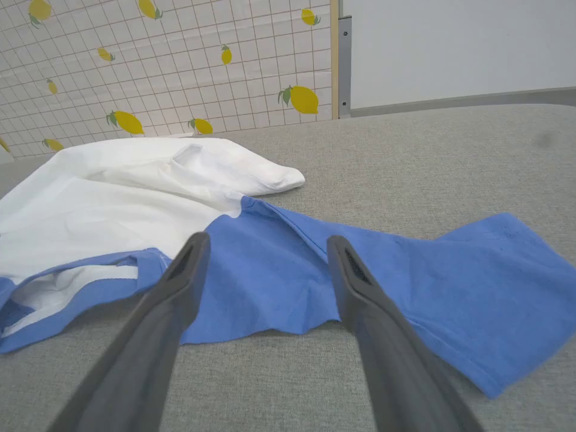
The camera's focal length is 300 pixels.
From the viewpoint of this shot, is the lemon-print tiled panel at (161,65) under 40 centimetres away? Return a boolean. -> false
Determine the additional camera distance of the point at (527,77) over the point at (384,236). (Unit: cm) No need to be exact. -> Around 79 centimetres, I think.
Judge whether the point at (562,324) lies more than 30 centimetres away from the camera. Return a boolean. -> false
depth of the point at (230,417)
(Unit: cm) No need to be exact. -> The point at (230,417) sits about 17 centimetres away.
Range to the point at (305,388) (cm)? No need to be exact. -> Estimated at 17 centimetres.
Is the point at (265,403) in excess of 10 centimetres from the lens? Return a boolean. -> true
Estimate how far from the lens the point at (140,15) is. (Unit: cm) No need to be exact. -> Somewhere near 74 centimetres.
